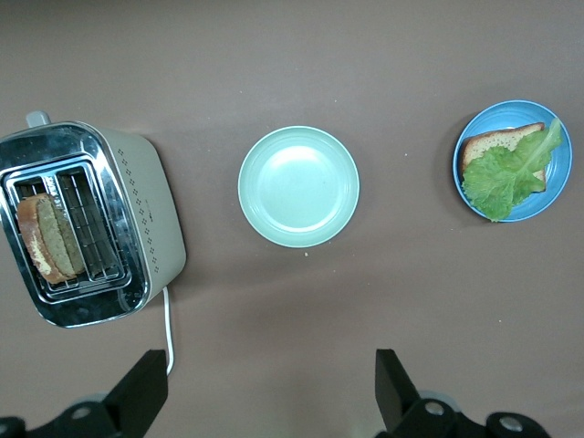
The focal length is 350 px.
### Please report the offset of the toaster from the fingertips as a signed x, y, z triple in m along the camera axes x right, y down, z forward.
(-0.217, -0.120, 0.252)

